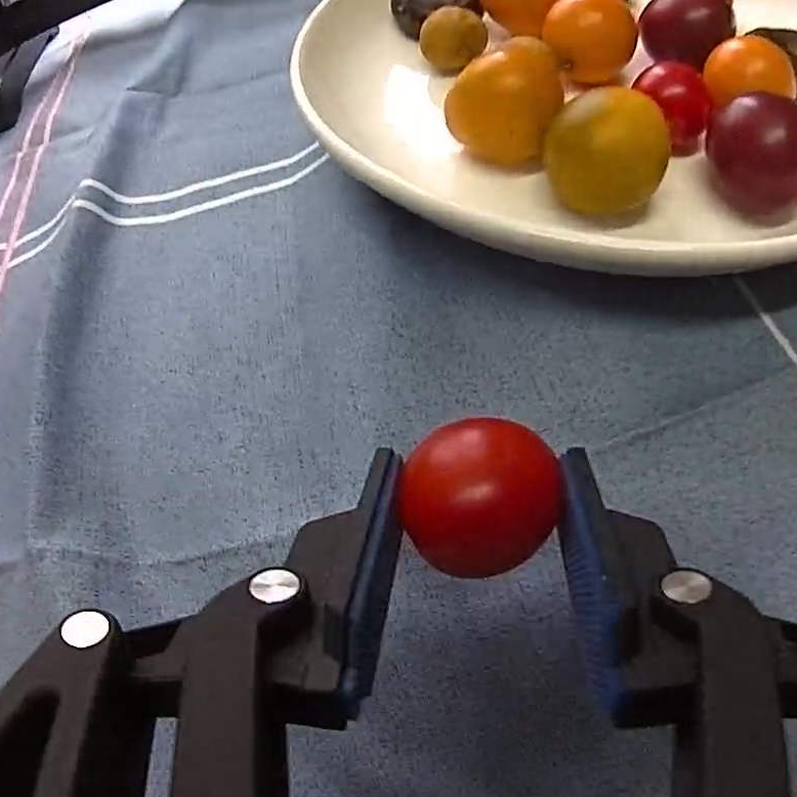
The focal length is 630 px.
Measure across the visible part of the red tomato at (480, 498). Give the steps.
True size: about 2.9 cm
Endpoints: (480, 417), (480, 578)
Apparent size = 578 - 417 = 161 px
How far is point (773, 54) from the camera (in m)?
0.193
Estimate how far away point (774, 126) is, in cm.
16.7
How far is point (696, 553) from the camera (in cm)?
13.3
